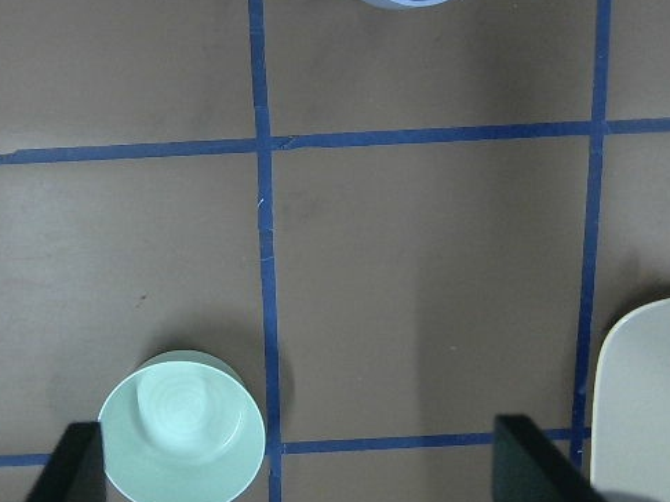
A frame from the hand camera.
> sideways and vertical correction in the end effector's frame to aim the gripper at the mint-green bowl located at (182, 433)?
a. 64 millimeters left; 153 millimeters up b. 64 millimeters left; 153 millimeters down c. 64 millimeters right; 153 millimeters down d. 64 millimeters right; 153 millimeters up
b. 64 millimeters left; 153 millimeters down
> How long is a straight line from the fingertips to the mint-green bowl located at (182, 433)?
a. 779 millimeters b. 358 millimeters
b. 358 millimeters
